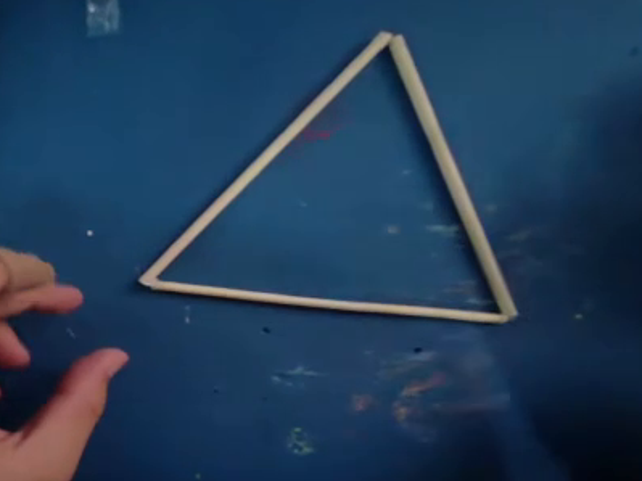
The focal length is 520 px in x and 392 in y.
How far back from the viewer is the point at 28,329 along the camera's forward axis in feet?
0.59

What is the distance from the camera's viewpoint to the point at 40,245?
186mm

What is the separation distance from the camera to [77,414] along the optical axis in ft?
0.46

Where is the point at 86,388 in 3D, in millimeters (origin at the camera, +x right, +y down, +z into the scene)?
(-67, 57, 148)

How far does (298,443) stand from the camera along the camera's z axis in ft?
0.70

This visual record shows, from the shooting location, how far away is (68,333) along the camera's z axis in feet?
0.60

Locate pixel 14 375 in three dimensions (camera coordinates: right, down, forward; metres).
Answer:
(-0.109, 0.061, 0.171)

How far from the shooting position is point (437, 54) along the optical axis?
0.822ft

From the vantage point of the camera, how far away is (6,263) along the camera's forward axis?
0.11m

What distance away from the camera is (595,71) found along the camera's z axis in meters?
0.27

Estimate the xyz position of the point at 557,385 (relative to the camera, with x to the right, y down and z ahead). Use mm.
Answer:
(91, 80, 260)

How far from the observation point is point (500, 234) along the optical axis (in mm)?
258
